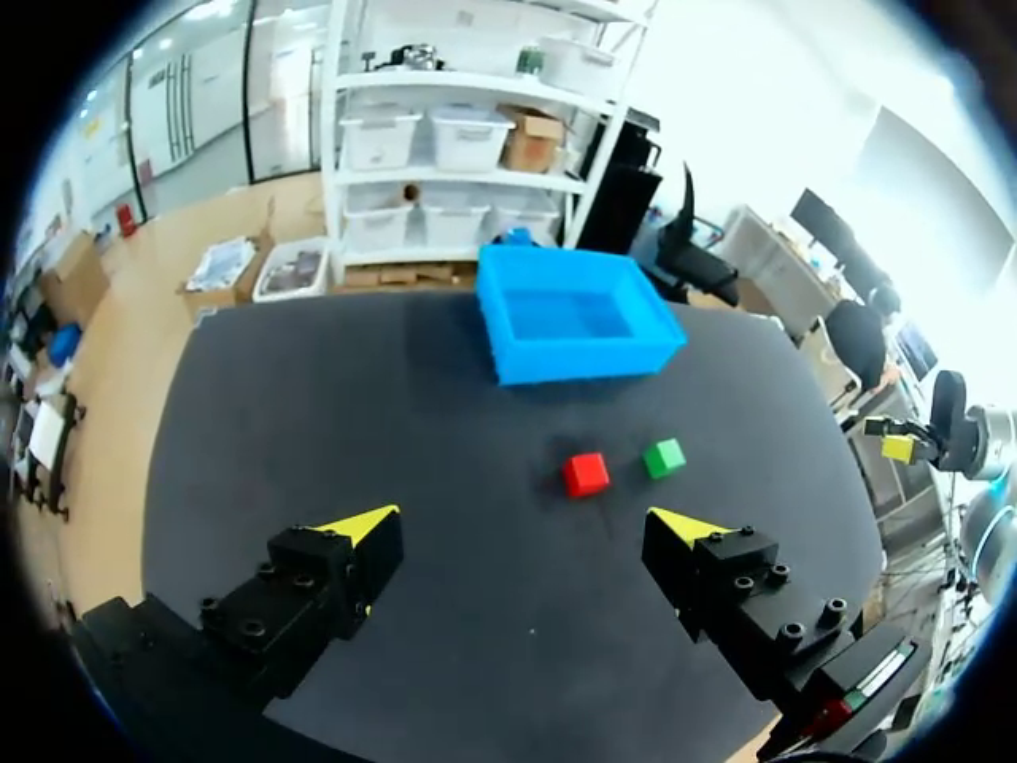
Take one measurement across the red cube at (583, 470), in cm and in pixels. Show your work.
Actual size ≈ 3.6 cm
Edges: (578, 455), (591, 493)
Size in pixels = sqrt((591 - 578)^2 + (493 - 455)^2) = 40 px
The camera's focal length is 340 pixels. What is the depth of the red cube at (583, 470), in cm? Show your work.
Distance = focal length * actual size / size in pixels = 340 * 3.6 / 40 = 30.6 cm
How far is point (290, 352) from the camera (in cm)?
30.9
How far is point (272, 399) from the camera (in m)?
0.273
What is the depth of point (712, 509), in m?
0.326
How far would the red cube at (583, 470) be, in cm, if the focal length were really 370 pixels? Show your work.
Distance = focal length * actual size / size in pixels = 370 * 3.6 / 40 = 33.3 cm
